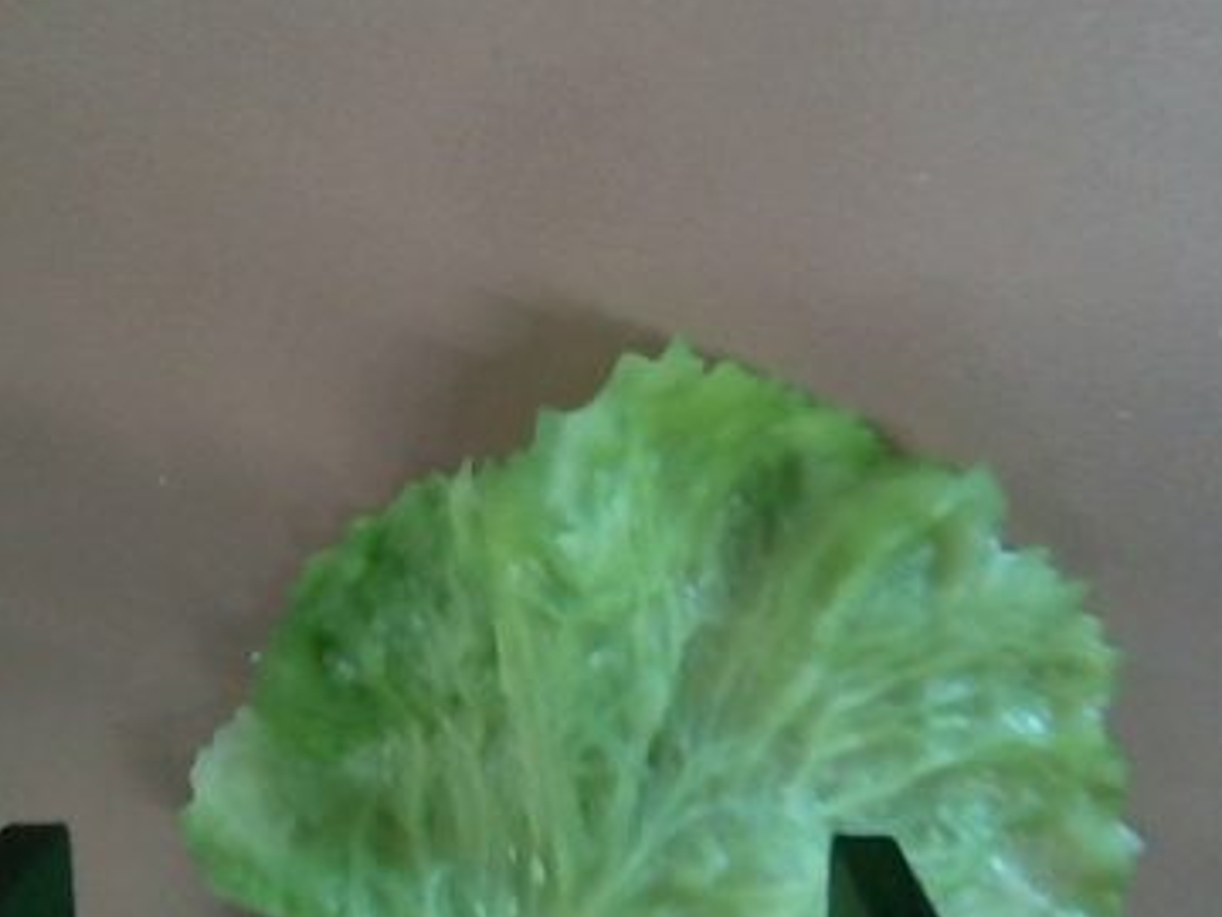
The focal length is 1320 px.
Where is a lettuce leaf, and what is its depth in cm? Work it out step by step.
Pixel: (551, 752)
Edge pixels: (270, 916), (1063, 577)
Span in pixels = √((1063 − 270)² + (916 − 577)²) = 862 px
Actual span ≈ 11.7 cm
Distance from the camera = focal length × actual span ÷ span in pixels = 1320 × 11.7 ÷ 862 = 17.9 cm
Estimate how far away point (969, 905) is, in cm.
17.1
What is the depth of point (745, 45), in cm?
15.8
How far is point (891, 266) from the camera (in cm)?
16.5
